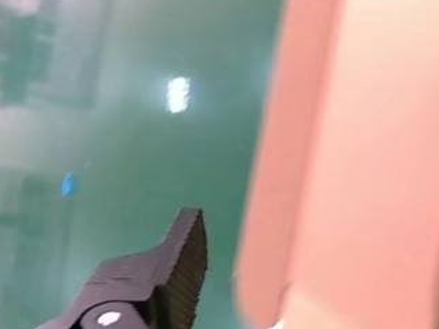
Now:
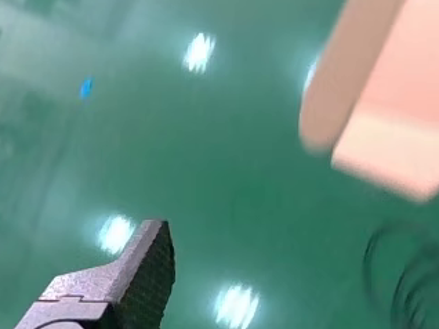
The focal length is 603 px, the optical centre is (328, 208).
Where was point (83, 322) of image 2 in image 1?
on the gripper
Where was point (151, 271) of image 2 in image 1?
on the gripper
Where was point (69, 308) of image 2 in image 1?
on the gripper
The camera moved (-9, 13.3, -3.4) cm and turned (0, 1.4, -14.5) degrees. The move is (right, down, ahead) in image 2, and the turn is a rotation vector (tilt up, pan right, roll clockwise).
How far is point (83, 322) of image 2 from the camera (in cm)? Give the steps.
Match in image 1: it moves with the camera, so can't triangulate
Estimated depth ≈ 11.3 cm
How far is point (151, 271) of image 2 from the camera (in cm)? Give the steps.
Match in image 1: it moves with the camera, so can't triangulate
Estimated depth ≈ 14.0 cm
